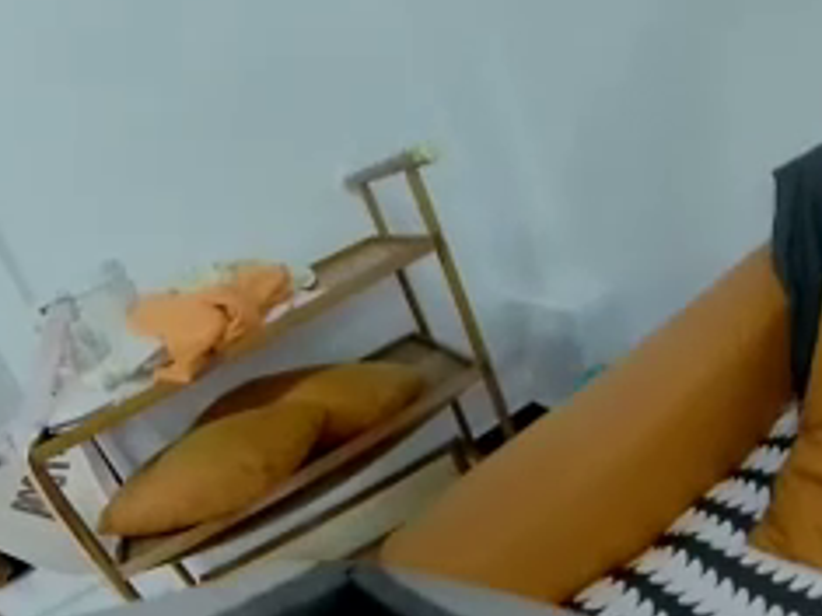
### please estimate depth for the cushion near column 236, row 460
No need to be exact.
0.67 meters

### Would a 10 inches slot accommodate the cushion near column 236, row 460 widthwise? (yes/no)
Yes

